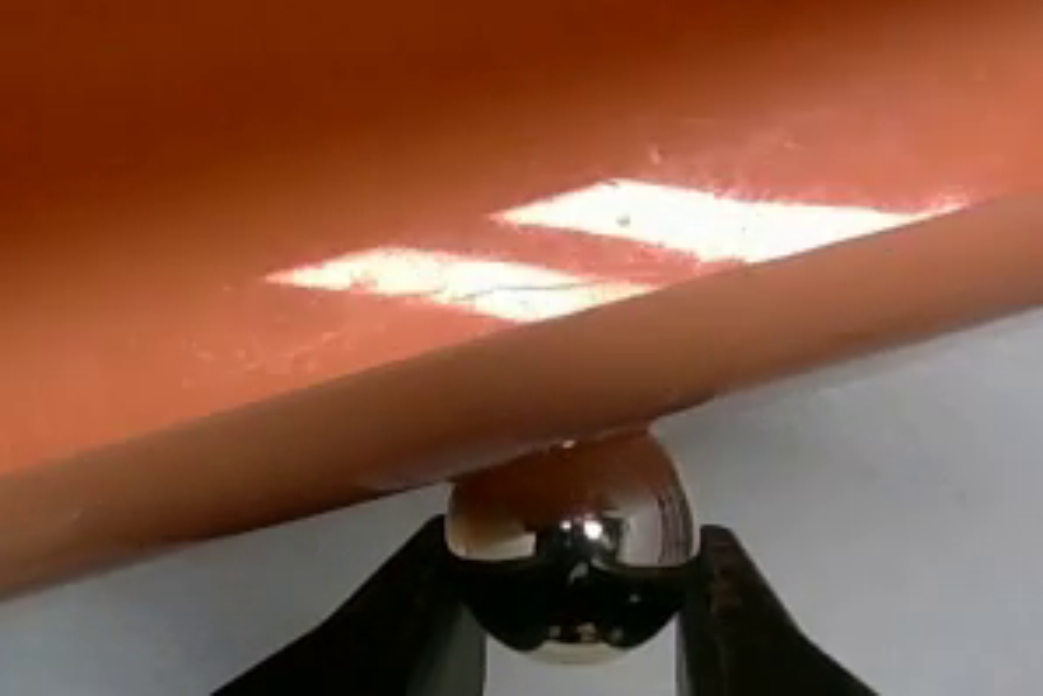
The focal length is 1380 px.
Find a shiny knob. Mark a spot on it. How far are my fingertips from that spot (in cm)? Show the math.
Where the fingertips would meet: at (582, 556), depth: about 14.9 cm
Shiny knob: at (572, 540), depth: about 11.8 cm
Forward = object depth - fingertip depth = 11.8 - 14.9 = -3.1 cm
Right of the fingertips: about 0.0 cm
Down from the fingertips: about -0.5 cm
Straight-line distance = sqrt(forward^2 + right^2 + down^2) = sqrt((-3.1)^2 + 0.0^2 + (-0.5)^2) = 3.1 cm
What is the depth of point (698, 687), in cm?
9.8
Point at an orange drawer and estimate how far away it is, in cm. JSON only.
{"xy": [418, 299], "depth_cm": 14.1}
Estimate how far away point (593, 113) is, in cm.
14.1
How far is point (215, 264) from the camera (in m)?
0.139
